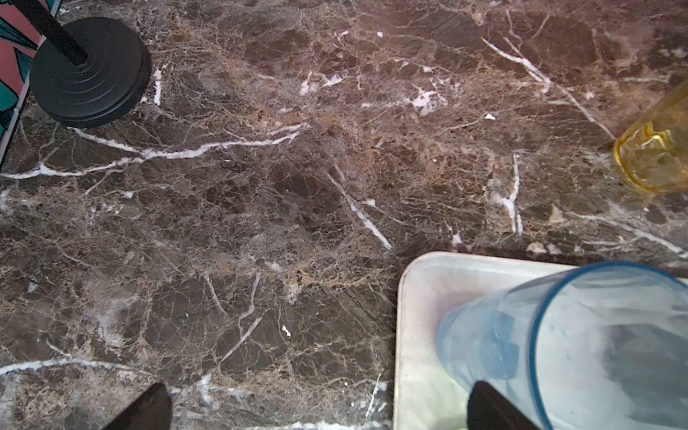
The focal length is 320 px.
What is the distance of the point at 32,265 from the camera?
0.840ft

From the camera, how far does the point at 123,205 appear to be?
0.275 metres

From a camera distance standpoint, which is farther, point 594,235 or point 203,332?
point 594,235

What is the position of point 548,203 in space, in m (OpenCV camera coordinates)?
(0.178, -0.009, 0.301)

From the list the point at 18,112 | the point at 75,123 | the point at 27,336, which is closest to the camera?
the point at 27,336

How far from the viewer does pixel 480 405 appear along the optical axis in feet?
0.302

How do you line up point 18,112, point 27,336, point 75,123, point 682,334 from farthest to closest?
point 18,112 → point 75,123 → point 27,336 → point 682,334

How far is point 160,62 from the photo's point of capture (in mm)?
316

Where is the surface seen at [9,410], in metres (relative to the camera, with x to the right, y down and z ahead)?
(-0.259, 0.142, 0.227)

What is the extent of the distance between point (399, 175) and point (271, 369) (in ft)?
0.621

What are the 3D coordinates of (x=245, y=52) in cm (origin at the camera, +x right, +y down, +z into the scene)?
(-10.2, -15.6, 32.5)

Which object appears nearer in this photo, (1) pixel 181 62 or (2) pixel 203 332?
(2) pixel 203 332

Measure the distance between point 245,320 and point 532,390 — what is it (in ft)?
0.662

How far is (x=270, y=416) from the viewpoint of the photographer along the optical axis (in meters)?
0.240

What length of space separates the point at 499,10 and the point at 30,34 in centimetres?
53.6

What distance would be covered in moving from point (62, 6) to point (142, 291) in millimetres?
315

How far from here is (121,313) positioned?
25.1cm

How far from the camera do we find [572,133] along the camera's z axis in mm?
321

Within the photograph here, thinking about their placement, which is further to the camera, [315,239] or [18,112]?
[18,112]

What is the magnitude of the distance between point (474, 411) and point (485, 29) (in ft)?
1.181

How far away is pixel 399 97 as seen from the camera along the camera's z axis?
0.321m

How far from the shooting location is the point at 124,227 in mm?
270

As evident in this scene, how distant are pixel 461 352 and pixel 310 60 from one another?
278mm
